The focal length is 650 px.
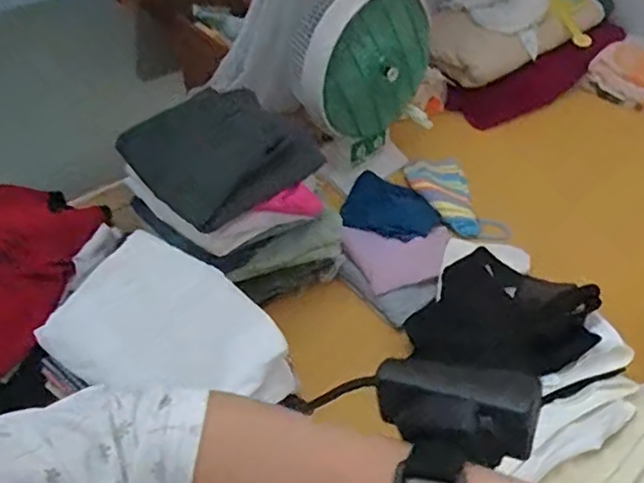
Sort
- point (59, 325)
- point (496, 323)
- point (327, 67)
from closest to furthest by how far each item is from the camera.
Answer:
point (59, 325), point (496, 323), point (327, 67)

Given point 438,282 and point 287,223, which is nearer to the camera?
point 287,223

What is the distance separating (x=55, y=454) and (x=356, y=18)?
1.019 metres

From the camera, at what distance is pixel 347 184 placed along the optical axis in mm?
1370

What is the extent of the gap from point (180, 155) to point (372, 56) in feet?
1.397

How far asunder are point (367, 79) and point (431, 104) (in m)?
0.346

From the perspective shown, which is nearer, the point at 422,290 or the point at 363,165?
the point at 422,290

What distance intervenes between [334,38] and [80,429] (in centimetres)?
99.6

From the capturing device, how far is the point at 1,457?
242 millimetres

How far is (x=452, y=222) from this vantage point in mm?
1268

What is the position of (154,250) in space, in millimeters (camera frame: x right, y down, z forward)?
(-214, 12, 832)

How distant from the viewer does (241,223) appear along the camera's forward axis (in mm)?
963

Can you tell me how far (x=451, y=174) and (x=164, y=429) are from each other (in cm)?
117.2

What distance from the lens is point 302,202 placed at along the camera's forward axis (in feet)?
3.250

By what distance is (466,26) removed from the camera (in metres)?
1.684

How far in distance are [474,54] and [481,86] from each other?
0.076 metres

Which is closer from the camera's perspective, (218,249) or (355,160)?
(218,249)

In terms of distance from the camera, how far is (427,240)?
1.219 meters

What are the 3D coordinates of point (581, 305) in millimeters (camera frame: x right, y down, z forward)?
(424, 104, 1048)

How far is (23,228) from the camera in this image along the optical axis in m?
1.087

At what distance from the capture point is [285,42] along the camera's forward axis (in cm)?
127.6

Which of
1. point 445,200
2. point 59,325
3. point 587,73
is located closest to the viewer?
point 59,325

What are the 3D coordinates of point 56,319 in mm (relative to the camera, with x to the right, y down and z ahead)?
(-339, 100, 828)
